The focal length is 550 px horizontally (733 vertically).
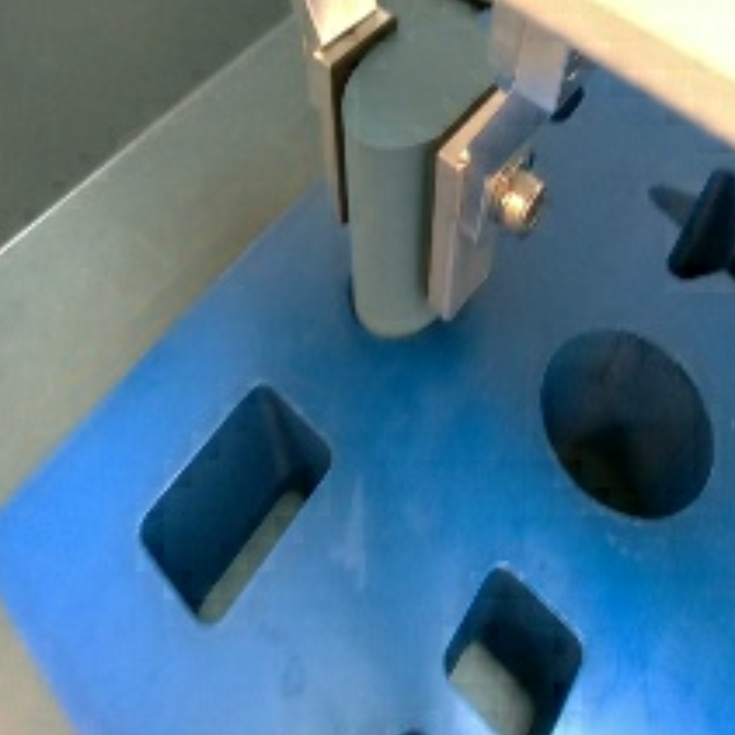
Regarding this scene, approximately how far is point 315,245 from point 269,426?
44mm

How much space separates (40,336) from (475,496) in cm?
18.6

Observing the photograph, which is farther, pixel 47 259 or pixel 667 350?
pixel 47 259

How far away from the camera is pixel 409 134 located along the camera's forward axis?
0.115 m

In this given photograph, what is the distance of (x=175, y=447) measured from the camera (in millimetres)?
139

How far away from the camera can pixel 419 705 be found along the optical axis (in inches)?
4.34

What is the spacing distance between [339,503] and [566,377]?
0.075 meters

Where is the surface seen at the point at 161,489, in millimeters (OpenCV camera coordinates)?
(-50, 22, 134)

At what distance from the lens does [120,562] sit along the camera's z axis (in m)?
0.126

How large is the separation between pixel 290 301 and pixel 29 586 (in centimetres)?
8.3

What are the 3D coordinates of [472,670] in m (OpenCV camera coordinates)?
(0.030, 0.066, 0.157)

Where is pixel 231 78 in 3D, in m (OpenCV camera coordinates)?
(-0.075, -0.120, 0.298)

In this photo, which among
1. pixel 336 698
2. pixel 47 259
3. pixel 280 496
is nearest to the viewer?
pixel 336 698

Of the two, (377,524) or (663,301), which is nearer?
(377,524)

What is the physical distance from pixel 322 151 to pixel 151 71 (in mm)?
93

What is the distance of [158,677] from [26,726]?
74 mm

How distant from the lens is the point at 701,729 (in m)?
0.106

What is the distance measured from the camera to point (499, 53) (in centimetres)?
9.4

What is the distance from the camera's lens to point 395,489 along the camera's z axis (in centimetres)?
13.2

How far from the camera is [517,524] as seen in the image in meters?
0.126

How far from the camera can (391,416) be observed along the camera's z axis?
0.461ft

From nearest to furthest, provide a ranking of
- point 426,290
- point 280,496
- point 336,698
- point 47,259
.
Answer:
point 336,698 → point 426,290 → point 280,496 → point 47,259
